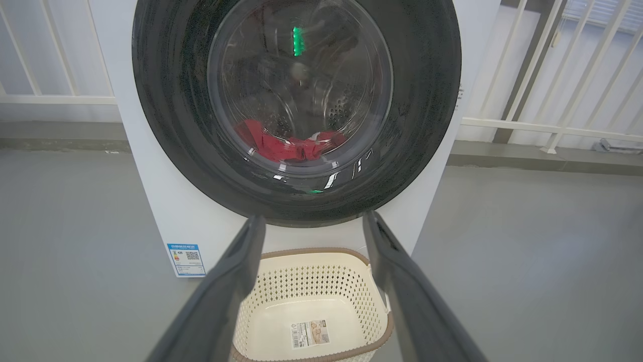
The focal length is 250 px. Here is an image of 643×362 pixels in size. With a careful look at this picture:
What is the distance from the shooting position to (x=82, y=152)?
1063mm

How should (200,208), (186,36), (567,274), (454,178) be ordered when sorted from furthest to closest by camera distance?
(454,178) > (567,274) > (200,208) > (186,36)

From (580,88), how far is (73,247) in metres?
2.133

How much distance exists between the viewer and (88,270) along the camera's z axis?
0.573 meters

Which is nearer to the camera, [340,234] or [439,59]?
[439,59]

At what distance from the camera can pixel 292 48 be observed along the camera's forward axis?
38.7 centimetres

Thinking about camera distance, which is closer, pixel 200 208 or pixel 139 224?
pixel 200 208

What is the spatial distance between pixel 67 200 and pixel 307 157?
2.905ft

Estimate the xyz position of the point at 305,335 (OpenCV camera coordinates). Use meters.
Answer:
(-0.029, 0.321, 0.488)

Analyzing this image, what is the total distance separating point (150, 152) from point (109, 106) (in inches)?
39.54

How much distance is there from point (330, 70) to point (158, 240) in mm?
644

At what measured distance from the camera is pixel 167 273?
1.925ft

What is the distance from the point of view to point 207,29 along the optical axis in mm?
331

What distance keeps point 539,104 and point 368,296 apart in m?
1.433

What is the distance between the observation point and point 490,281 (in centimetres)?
63.4

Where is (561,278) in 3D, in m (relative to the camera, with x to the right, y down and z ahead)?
(0.672, 0.287, 0.648)

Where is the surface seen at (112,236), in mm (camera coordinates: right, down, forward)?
(-587, 172, 674)

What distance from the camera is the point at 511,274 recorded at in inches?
25.85

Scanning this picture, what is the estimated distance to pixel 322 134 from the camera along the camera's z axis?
1.605 ft

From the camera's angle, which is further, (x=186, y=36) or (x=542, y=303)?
(x=542, y=303)

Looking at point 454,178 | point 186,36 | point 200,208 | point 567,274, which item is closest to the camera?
point 186,36

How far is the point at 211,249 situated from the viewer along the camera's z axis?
1.719 feet

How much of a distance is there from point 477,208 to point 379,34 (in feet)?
2.741
